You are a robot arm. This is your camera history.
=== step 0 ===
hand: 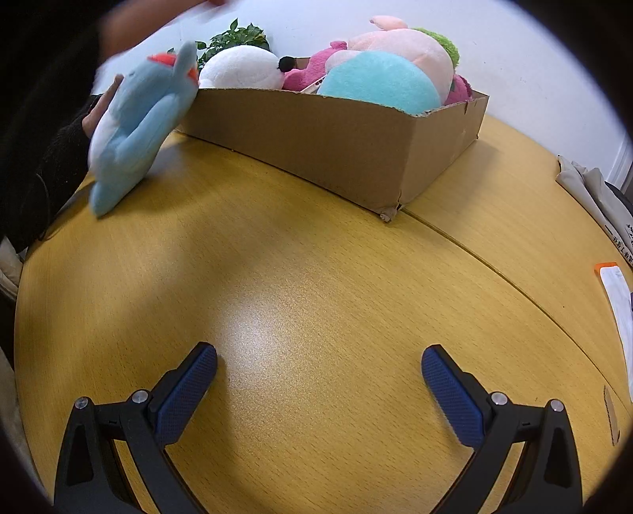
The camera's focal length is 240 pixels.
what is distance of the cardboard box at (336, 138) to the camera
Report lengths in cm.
14.5 cm
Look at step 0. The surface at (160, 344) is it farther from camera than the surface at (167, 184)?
No
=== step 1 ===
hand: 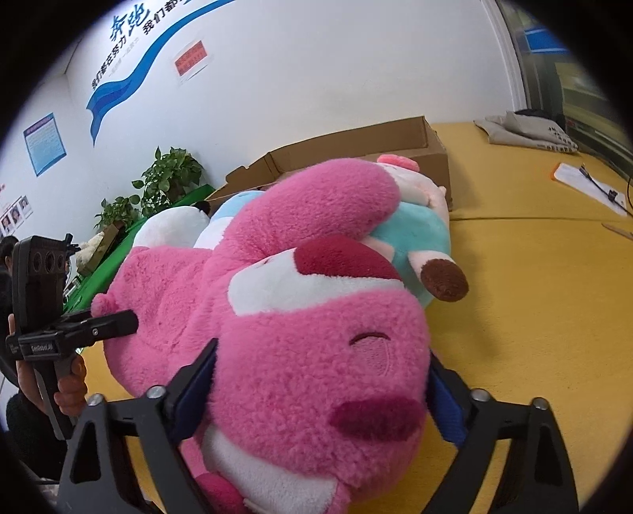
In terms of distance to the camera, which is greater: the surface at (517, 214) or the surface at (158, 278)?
The surface at (517, 214)
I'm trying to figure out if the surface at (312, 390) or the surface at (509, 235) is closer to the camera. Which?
The surface at (312, 390)
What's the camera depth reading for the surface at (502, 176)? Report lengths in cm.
31.9 cm
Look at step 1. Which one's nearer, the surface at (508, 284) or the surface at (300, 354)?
The surface at (300, 354)
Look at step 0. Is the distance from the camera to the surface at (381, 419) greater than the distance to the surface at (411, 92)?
No
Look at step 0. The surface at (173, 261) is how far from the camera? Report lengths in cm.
14.9 cm
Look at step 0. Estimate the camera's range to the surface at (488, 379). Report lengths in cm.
10.2 cm
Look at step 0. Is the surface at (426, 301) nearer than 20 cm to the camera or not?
Yes
